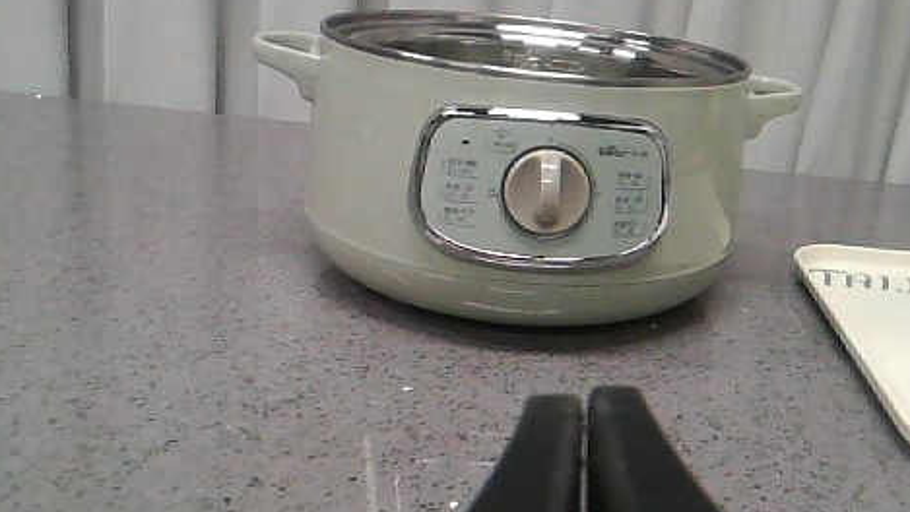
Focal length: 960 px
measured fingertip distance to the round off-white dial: 12 inches
